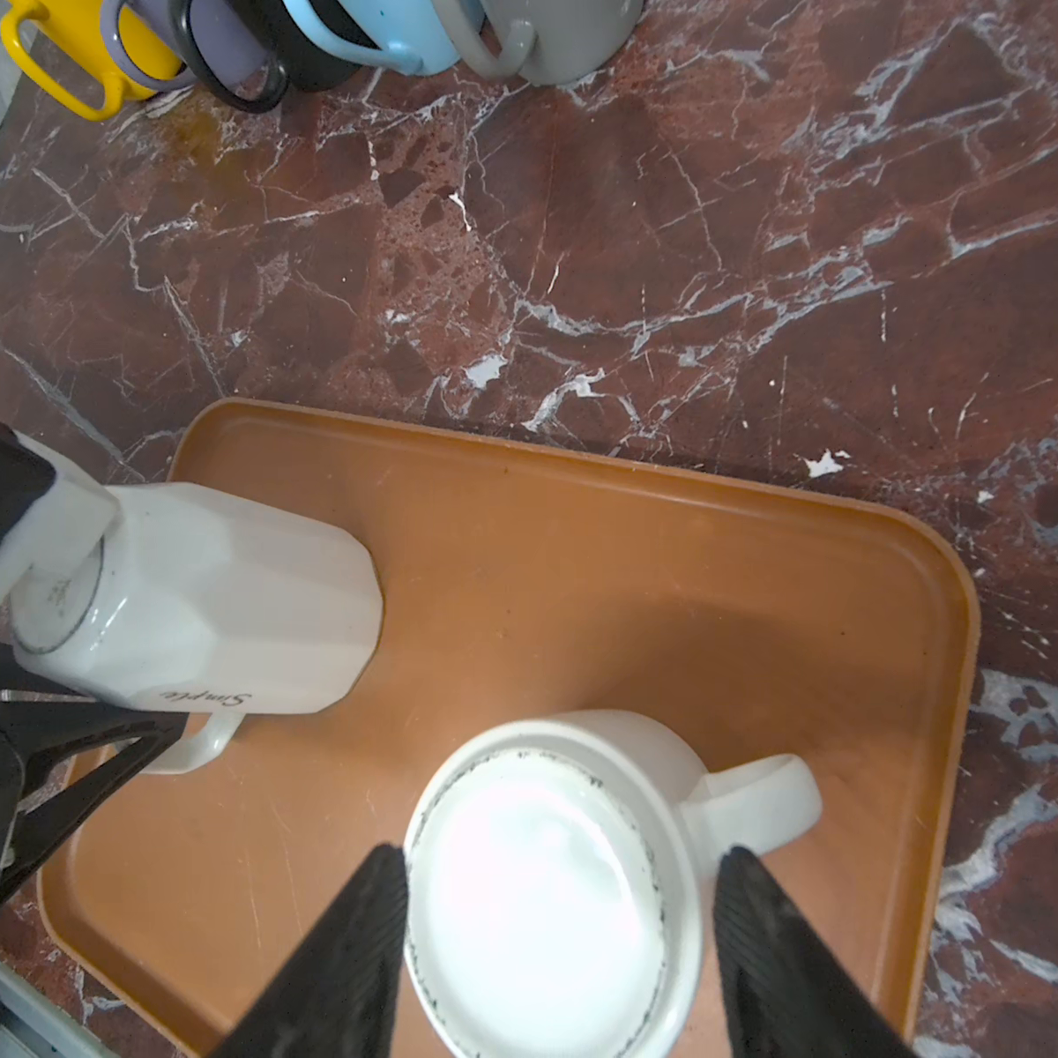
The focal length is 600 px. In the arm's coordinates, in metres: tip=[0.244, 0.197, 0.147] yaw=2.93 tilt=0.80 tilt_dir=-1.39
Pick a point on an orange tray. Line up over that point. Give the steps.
Orange tray: pixel (759, 614)
Spot straight below the gripper: (628, 815)
Offset right in the image ≈ 0.031 m
Offset up in the image ≈ 0.054 m
Image right, in the arm's axes = (cos(yaw), sin(yaw)) = (cos(2.93), sin(2.93)) = (-0.978, 0.210)
Image up, in the arm's axes = (-sin(yaw), cos(yaw)) = (-0.210, -0.978)
Move = offset right · image right + offset up · image up = 0.031 · (-0.978, 0.210) + 0.054 · (-0.210, -0.978) = (-0.042, -0.046) m
Goal = tip + move = (0.244, 0.197) + (-0.042, -0.046) = (0.202, 0.151) m
Distance to move = √((-0.042)² + (-0.046)²) = 0.062 m
Lined up to begin with (within 0.02 m)? 0.062 ≥ 0.02, so no
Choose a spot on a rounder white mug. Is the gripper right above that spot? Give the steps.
Rounder white mug: pixel (577, 824)
Spot straight below the gripper: (628, 815)
Offset right in the image ≈ -0.013 m
Offset up in the image ≈ -0.002 m
Image right, in the arm's axes = (cos(yaw), sin(yaw)) = (cos(2.93), sin(2.93)) = (-0.978, 0.210)
Image up, in the arm's axes = (-sin(yaw), cos(yaw)) = (-0.210, -0.978)
Move = offset right · image right + offset up · image up = -0.013 · (-0.978, 0.210) + (-0.002) · (-0.210, -0.978) = (0.013, -0.001) m
Goal = tip + move = (0.244, 0.197) + (0.013, -0.001) = (0.257, 0.196) m
Distance to move = √(0.013² + (-0.001)²) = 0.013 m
Lined up (within 0.02 m)? 0.013 < 0.02, so yes
